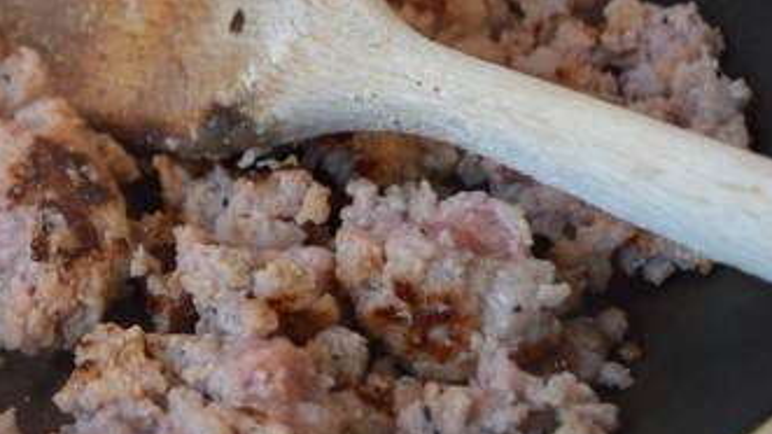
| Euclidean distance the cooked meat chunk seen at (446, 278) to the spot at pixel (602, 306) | 3 centimeters |
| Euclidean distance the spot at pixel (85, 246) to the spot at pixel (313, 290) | 3 centimeters |
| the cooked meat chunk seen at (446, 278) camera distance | 36 centimeters |
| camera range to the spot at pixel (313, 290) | 36 centimeters |
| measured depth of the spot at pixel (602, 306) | 37 centimeters |
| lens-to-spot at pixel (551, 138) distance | 35 centimeters |
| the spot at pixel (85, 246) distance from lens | 37 centimeters |
